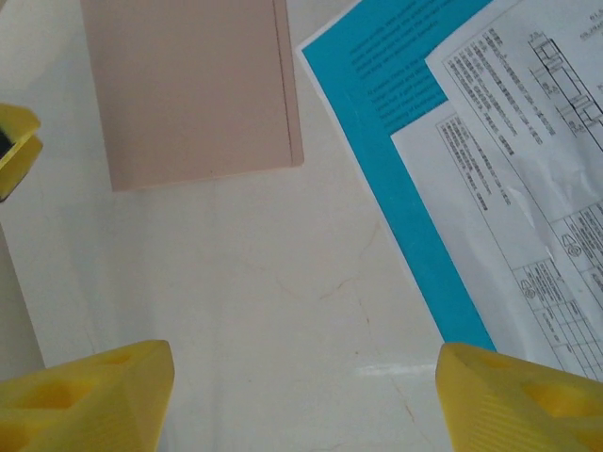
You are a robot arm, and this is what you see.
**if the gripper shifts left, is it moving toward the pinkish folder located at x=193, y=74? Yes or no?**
Yes

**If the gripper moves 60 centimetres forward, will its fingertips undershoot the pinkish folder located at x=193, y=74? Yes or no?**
No

